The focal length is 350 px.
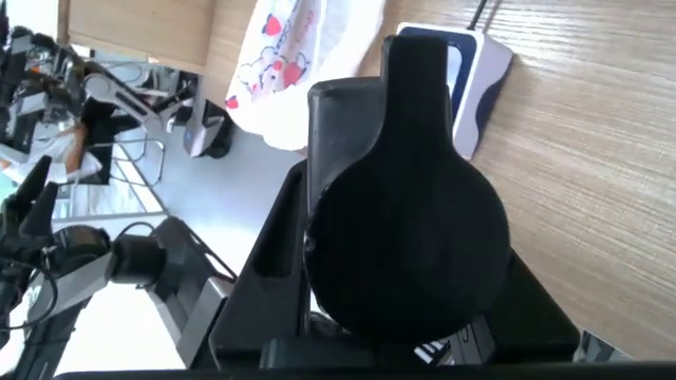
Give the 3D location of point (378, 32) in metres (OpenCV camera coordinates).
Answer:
(0.051, -0.197, 0.433)

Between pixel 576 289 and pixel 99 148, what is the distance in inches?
123.62

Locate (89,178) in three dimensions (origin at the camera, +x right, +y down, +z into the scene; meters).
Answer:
(-1.958, -0.078, 2.694)

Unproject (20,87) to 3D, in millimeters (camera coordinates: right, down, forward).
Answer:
(-1238, -397, 1333)

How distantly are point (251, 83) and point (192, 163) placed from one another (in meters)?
2.180

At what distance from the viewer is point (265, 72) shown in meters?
0.542

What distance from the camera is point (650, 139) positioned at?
258mm

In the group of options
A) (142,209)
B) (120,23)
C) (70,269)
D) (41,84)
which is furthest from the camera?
(142,209)

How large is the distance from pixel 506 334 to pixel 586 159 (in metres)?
0.281

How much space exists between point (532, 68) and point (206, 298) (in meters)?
0.497

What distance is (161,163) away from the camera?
293.3cm

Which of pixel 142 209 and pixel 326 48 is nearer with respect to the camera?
pixel 326 48

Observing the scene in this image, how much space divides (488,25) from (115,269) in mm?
600

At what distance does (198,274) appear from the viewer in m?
0.538

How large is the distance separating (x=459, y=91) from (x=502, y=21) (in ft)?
0.326

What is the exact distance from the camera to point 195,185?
8.080ft

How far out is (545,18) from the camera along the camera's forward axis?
0.305 meters

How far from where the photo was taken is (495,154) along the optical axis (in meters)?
0.337

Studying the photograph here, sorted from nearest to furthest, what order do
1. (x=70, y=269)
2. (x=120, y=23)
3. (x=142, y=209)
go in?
(x=70, y=269)
(x=120, y=23)
(x=142, y=209)

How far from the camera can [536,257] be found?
0.313 m

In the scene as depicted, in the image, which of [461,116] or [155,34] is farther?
[155,34]

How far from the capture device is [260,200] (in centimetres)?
190.4
